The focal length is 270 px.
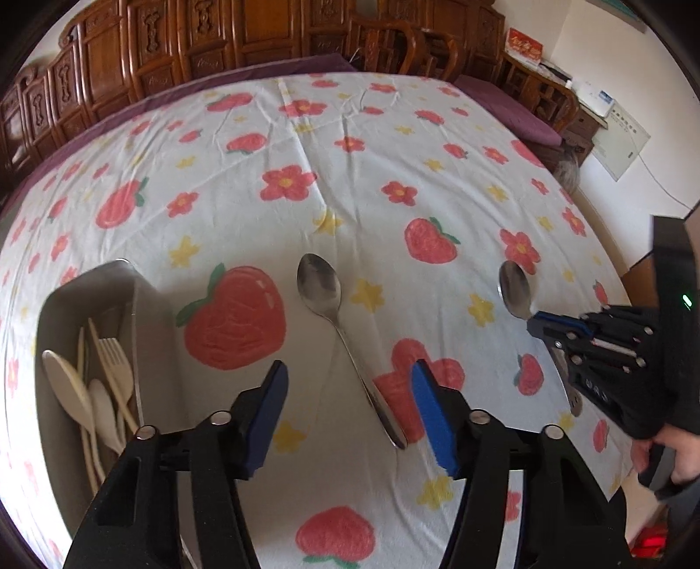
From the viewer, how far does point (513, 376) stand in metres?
0.176

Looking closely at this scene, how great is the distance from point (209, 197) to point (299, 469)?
0.243m

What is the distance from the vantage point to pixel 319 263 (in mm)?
199

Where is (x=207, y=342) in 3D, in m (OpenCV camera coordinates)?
(-0.098, 0.031, 0.166)

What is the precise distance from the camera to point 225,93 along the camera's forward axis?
1.116ft

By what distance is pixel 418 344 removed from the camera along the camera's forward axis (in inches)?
7.13

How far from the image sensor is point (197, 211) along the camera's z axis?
0.215m

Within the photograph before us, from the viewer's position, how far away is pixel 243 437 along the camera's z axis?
6.8 cm

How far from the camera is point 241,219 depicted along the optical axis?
21.3 cm

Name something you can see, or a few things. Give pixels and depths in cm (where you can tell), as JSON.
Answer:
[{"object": "steel spoon", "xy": [319, 285], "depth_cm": 19.3}, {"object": "fork", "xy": [116, 363]}, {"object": "strawberry-print tablecloth", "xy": [372, 145], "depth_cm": 28.0}, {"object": "grey organizer box", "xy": [151, 315], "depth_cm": 13.4}]

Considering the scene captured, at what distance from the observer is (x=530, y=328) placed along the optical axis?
0.189 meters

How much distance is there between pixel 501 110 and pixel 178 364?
1.044 meters

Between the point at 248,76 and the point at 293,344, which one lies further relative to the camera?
the point at 248,76

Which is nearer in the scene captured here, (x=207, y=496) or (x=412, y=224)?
(x=207, y=496)

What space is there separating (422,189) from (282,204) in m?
0.139

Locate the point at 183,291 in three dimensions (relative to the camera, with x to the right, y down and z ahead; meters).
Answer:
(-0.128, -0.005, 0.180)

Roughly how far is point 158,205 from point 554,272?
1.397 ft

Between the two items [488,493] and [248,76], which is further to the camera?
[248,76]
